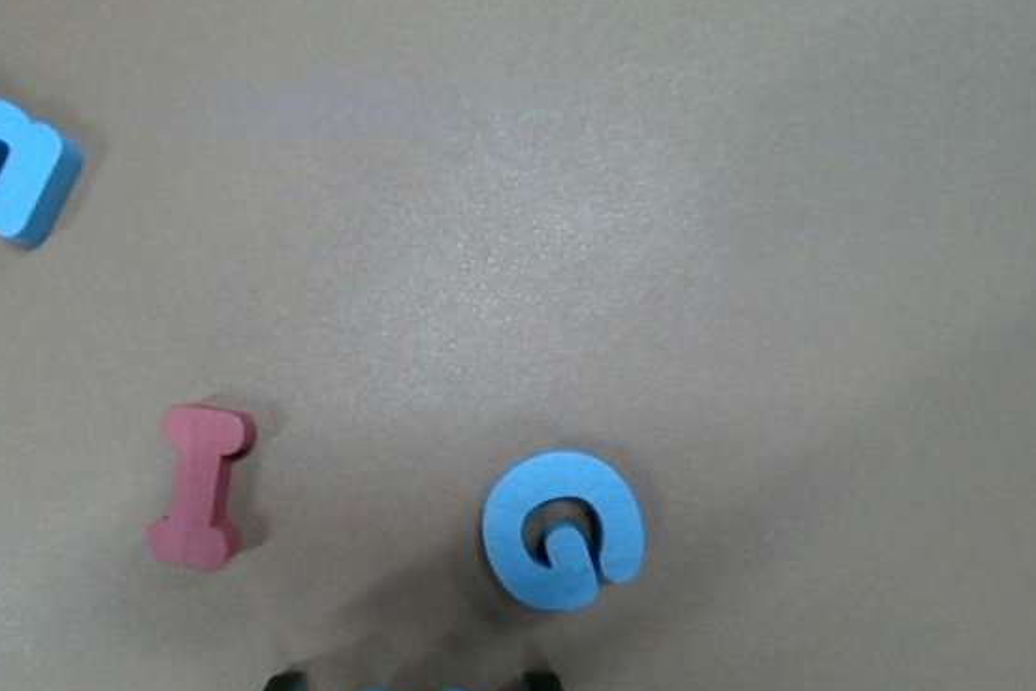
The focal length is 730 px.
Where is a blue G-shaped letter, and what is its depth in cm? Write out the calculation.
Position in the image: (564, 580)
Opposite edges: (494, 568), (627, 490)
Size in the image = sqrt((627 - 494)**2 + (568 - 490)**2) = 154 px
Real size ~ 3.1 cm
Distance = focal length * real size / size in the image = 730 * 3.1 / 154 = 14.7 cm
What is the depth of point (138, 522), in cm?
15.3
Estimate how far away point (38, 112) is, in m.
0.15
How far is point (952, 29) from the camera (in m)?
0.14
